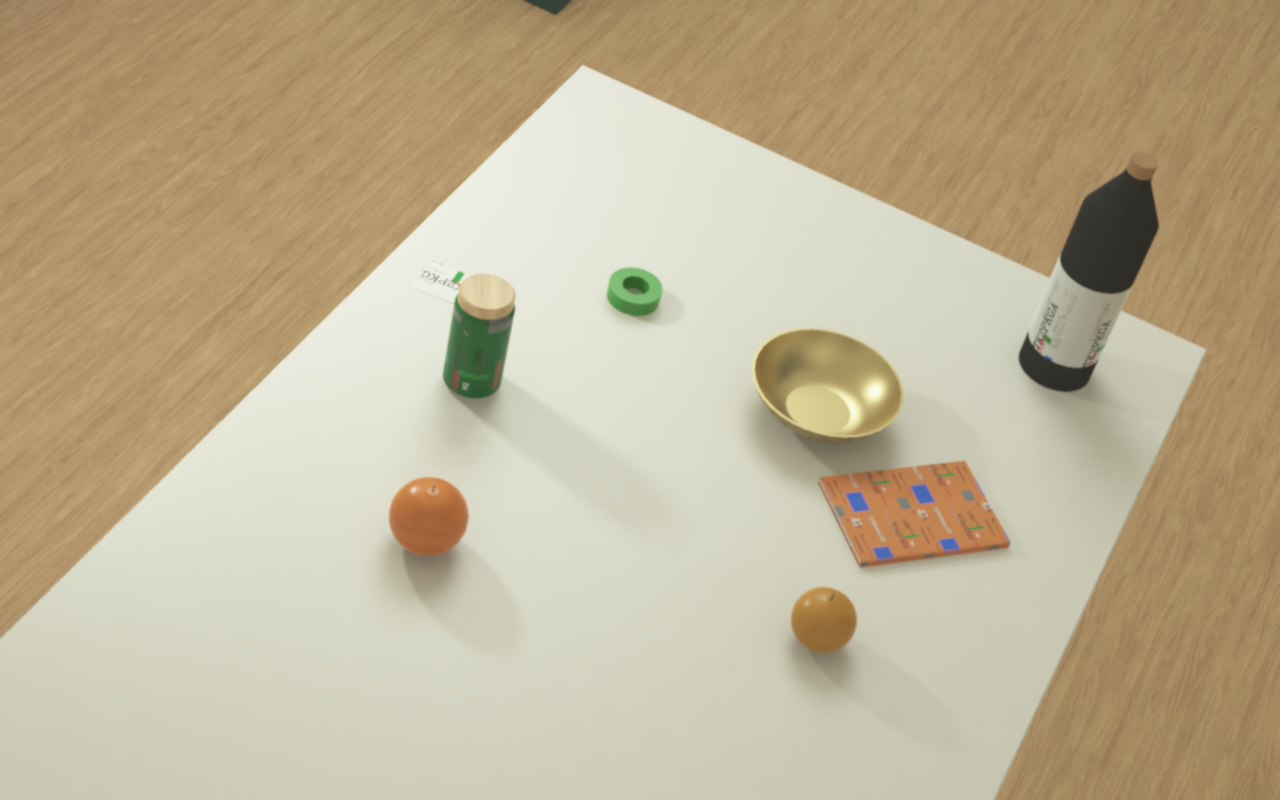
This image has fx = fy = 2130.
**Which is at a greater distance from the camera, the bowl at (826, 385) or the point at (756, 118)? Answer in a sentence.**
That's the point at (756, 118).

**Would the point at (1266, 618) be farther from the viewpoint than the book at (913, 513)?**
Yes

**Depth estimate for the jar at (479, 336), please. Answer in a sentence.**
It's roughly 2.23 m from the lens.

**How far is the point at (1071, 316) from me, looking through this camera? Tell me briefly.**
Maybe 2.41 m.

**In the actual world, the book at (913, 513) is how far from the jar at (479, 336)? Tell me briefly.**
Best guess: 0.50 m.

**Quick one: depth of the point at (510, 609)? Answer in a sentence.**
It's 2.10 m away.

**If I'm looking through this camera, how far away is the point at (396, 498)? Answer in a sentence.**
I'd say 2.10 m.

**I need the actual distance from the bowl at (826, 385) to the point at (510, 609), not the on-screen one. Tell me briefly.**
About 0.51 m, straight-line.

